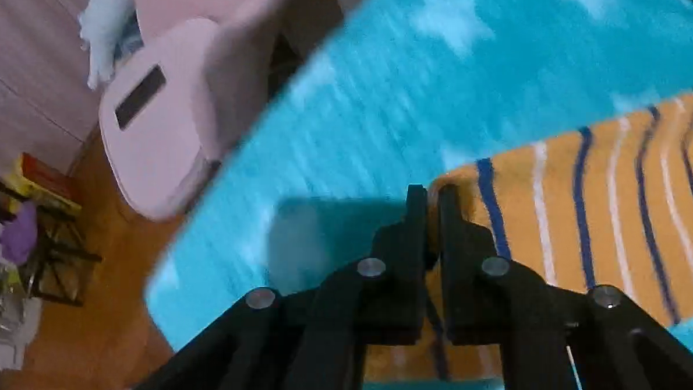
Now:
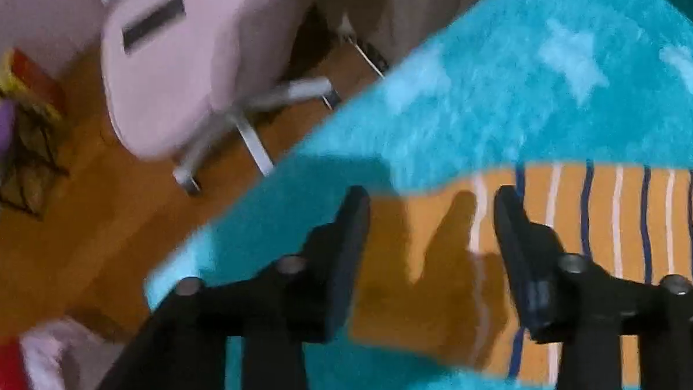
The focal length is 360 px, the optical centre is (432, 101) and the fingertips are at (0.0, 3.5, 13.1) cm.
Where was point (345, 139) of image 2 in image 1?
[266, 139]
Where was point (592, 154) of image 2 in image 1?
[483, 103]
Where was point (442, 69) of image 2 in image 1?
[329, 61]
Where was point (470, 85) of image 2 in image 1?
[353, 69]
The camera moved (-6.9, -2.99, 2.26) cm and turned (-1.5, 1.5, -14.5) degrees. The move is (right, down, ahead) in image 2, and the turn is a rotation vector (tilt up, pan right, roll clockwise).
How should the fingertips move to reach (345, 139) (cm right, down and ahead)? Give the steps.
Same point in image 1: (266, 139)
Lens distortion: too large to triangulate
Estimated depth ≈ 18.0 cm
Right of the camera = (x − centre x) × depth ÷ focal length = (345 − 432) × 18.0 ÷ 360 = -4.3 cm
Down from the camera = (y − centre y) × depth ÷ focal length = (139 − 101) × 18.0 ÷ 360 = 1.9 cm
Offset = (right, down, depth) − fingertips = (-4.3, 1.9, 18.0) − (0.0, 3.5, 13.1) = (-4.3, -1.6, 4.9) cm
Between the fingers? no
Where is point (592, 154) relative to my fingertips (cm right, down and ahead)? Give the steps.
Same point in image 1: (483, 103)
Lens distortion: too large to triangulate
Estimated depth ≈ 19.0 cm
Right of the camera ≈ 9.2 cm
Down from the camera ≈ 3.1 cm
Offset = (right, down, depth) − fingertips = (9.2, 3.1, 19.0) − (0.0, 3.5, 13.1) = (9.2, -0.4, 5.9) cm
Between the fingers? no
